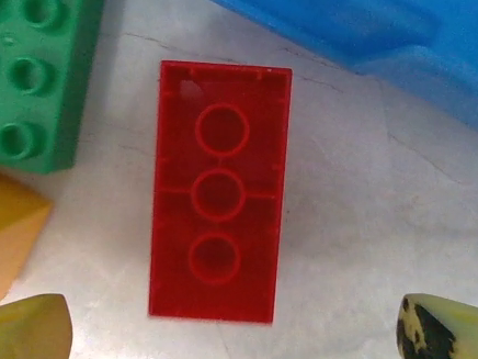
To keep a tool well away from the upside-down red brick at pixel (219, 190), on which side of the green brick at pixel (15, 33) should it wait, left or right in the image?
left

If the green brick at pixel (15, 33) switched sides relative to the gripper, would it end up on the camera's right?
yes

